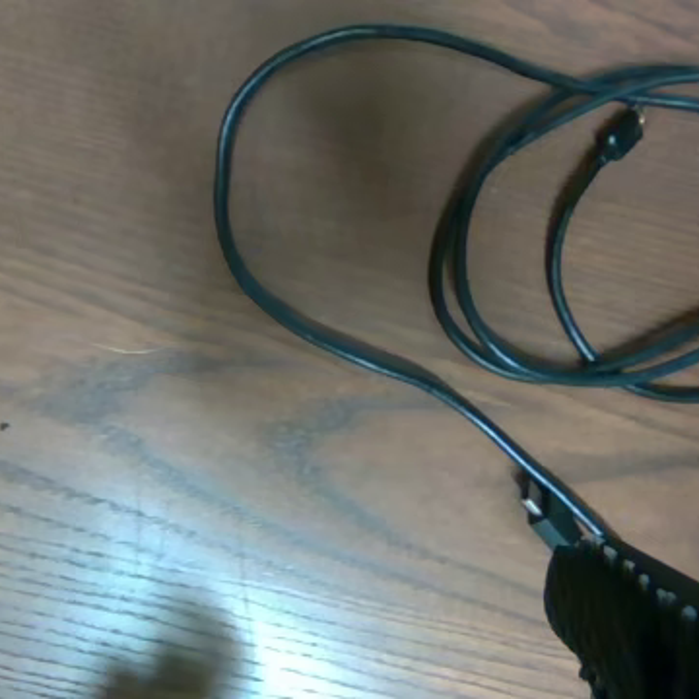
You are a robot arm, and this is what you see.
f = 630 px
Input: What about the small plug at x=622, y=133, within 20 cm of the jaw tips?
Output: No
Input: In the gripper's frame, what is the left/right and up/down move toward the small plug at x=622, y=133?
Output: 16.7 cm right, then 3.4 cm up
